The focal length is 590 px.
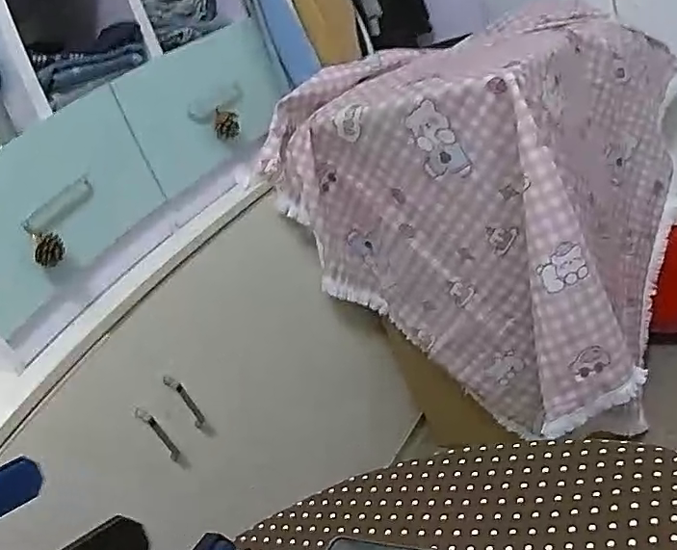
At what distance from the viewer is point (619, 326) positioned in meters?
0.931

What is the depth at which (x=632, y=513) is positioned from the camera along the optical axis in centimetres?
28.0

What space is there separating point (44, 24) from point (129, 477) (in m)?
0.831

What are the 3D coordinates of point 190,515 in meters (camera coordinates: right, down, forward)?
(-0.251, 0.366, 0.875)

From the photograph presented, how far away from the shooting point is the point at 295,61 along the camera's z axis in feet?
3.803

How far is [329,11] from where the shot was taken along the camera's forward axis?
1.174 m

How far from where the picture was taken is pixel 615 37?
1054 millimetres

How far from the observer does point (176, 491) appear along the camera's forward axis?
2.830 feet

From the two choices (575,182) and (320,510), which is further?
(575,182)

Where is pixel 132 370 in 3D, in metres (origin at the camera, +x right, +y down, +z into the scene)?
(-0.307, 0.127, 0.833)

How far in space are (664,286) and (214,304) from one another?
0.962 metres

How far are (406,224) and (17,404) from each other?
2.242 feet

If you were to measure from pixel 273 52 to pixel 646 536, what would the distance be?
3.692 feet

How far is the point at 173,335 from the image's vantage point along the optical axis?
0.892m

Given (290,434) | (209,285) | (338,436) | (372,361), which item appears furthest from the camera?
(372,361)

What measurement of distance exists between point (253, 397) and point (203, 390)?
10.9cm

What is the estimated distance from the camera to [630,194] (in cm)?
108.0

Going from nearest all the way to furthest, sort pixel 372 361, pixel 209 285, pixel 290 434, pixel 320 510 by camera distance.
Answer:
pixel 320 510
pixel 209 285
pixel 290 434
pixel 372 361

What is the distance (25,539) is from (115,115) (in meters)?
0.651

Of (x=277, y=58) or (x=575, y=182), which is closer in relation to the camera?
(x=575, y=182)

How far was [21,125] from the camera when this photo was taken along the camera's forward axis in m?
0.840

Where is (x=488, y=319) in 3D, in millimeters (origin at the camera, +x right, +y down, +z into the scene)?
(259, 75, 1004)
